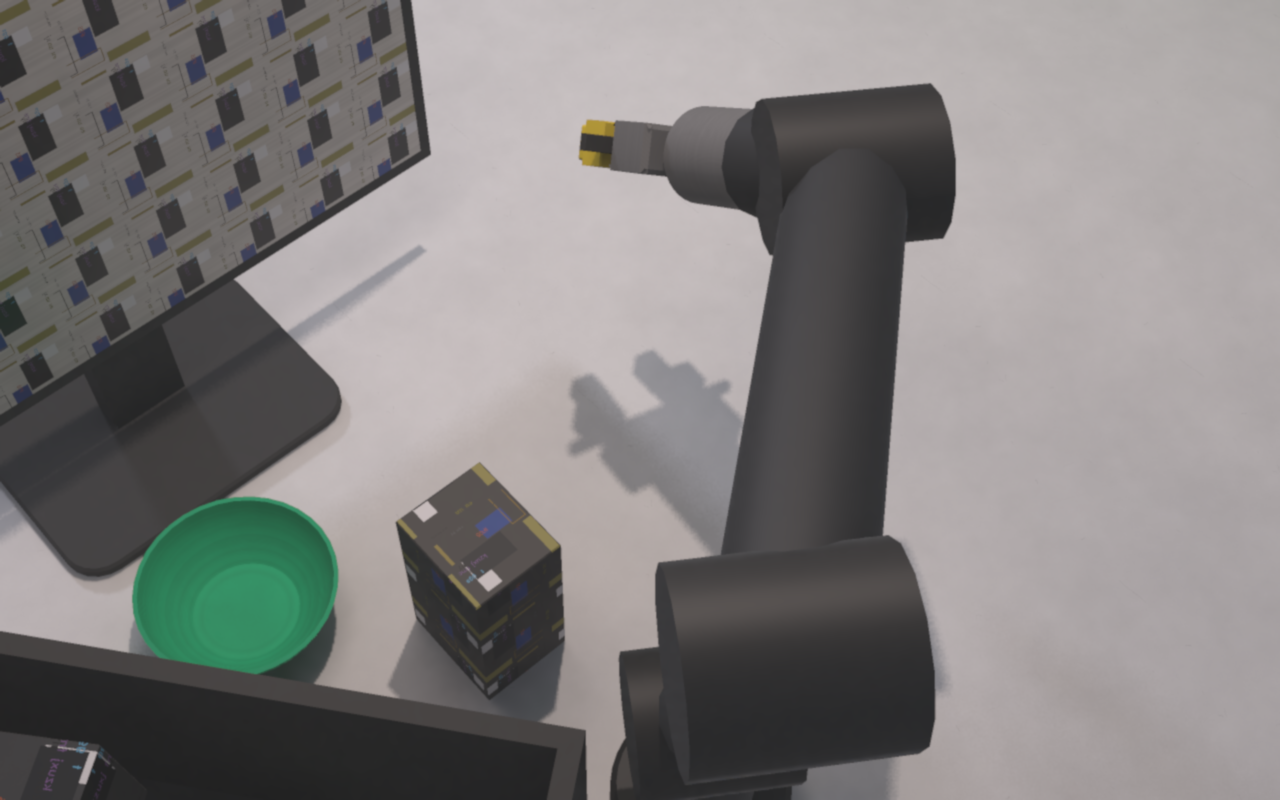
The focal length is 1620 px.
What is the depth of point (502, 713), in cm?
103.0
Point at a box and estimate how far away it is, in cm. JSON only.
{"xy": [484, 579], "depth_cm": 93.7}
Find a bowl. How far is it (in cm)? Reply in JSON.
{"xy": [236, 585], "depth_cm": 107.2}
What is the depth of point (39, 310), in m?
0.987
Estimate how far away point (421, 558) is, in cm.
95.8
